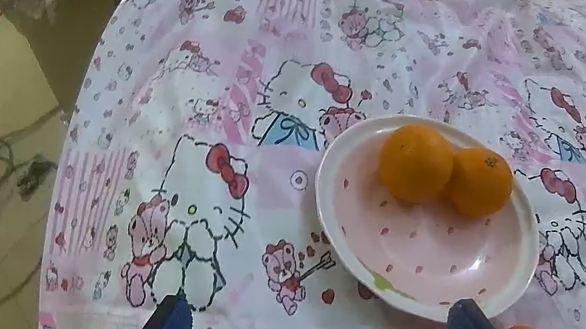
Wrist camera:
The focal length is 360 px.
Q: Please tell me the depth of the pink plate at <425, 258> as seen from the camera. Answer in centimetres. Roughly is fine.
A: 28 centimetres
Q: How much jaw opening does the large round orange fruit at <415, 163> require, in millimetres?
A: 59 millimetres
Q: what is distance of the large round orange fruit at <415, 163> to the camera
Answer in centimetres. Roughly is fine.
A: 27 centimetres
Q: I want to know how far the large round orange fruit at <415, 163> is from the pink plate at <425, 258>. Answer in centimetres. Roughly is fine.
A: 8 centimetres
